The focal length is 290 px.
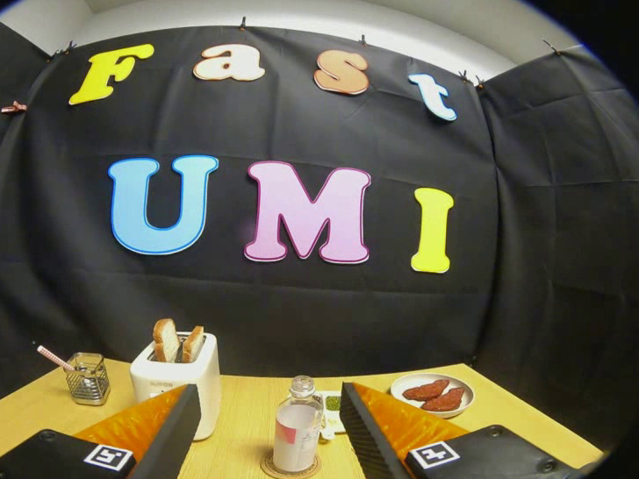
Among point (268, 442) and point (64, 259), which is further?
point (64, 259)

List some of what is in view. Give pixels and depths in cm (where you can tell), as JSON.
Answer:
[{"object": "glass holder", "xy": [89, 379]}, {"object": "small clear bottle", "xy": [297, 433]}, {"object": "white toaster", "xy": [178, 377], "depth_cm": 30.4}, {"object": "small white dish", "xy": [331, 406], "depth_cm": 46.9}, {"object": "round cork coaster", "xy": [290, 470], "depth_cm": 26.0}]

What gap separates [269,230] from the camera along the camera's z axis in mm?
711

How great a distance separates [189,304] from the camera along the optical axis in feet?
2.11

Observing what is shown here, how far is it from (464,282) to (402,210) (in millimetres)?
378

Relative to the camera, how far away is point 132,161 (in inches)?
24.61

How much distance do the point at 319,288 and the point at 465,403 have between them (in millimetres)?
493

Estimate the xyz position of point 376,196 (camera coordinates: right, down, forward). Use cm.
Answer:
(16.8, -14.5, 81.4)

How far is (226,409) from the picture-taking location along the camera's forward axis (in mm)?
414

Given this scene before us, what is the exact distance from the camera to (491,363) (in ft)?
2.94

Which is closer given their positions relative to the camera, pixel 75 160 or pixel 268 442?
pixel 268 442

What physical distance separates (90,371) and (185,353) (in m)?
0.23

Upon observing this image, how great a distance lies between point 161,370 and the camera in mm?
311

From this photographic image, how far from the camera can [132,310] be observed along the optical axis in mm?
599

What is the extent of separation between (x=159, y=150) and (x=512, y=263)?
4.131 ft

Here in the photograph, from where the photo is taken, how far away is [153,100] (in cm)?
65.0

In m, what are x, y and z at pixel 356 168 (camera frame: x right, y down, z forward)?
(0.111, -0.237, 0.803)
